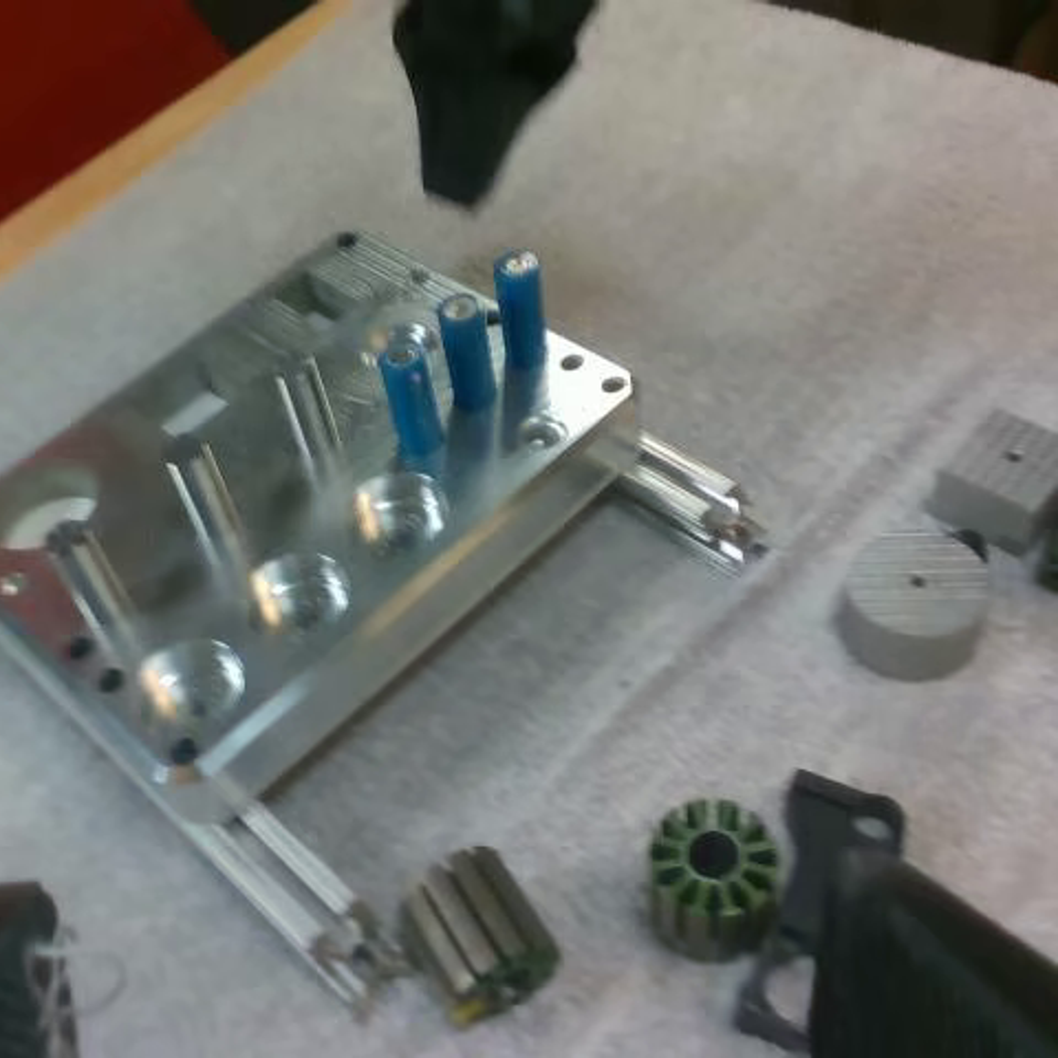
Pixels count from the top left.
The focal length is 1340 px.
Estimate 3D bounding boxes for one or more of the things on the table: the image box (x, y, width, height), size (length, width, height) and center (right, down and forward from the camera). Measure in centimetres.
green and silver gear: [648, 800, 132, 163]; [4.1, 3.9, 3.8]; [5.9, 11.6, 44.3] cm
gray round block: [838, 531, 154, 150]; [4.8, 4.6, 2.9]; [13.8, 3.1, 51.0] cm

